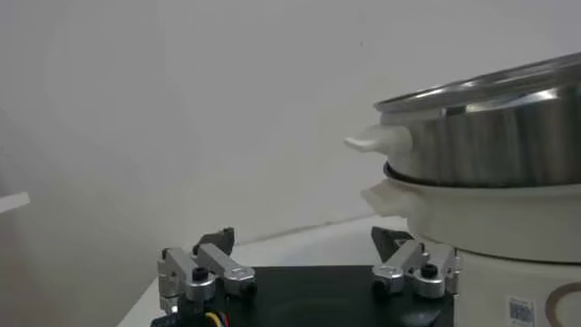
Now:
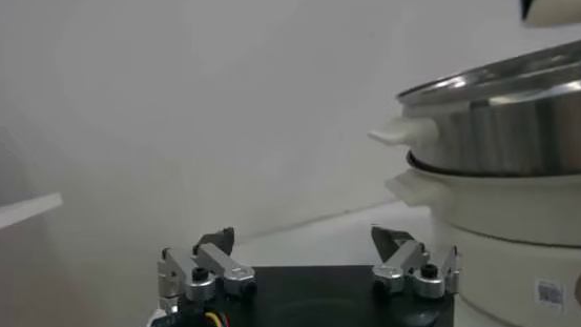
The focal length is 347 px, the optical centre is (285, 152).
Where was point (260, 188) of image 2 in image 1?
[239, 195]
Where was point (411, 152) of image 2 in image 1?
[388, 163]
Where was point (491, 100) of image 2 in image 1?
[466, 107]
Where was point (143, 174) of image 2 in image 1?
[120, 174]
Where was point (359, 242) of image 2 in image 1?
[337, 254]
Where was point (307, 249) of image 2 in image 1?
[283, 259]
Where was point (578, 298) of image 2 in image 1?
[548, 316]
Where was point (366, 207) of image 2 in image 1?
[346, 219]
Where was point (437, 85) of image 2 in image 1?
[417, 96]
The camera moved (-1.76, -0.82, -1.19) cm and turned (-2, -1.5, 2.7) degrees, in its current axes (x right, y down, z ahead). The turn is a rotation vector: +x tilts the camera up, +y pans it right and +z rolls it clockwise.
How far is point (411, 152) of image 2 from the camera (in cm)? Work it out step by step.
In image 1: (388, 163)
Lens distortion: small
With the camera's turn undone = (388, 163) rotated by (2, 1.5, -2.7) degrees = (398, 146)
Disparity in x = 398 - 411 = -13 px
Pixels from centre = 398 - 285 = 113 px
Depth = (focal length × move right - pixels from centre × move ahead) / disparity = (347 × (-1.76) - 113 × (-1.19)) / (-13) = (-610.72 - (-134.47)) / (-13) = -476.25 / (-13) = 36.6 cm
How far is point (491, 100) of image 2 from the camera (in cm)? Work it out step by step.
In image 1: (466, 107)
Lens distortion: small
With the camera's turn undone = (466, 107) rotated by (2, 1.5, -2.7) degrees = (476, 85)
Disparity in x = 476 - 491 = -15 px
Pixels from centre = 476 - 285 = 191 px
Depth = (focal length × move right - pixels from centre × move ahead) / disparity = (347 × (-1.76) - 191 × (-1.19)) / (-15) = (-610.72 - (-227.29)) / (-15) = -383.43 / (-15) = 25.6 cm
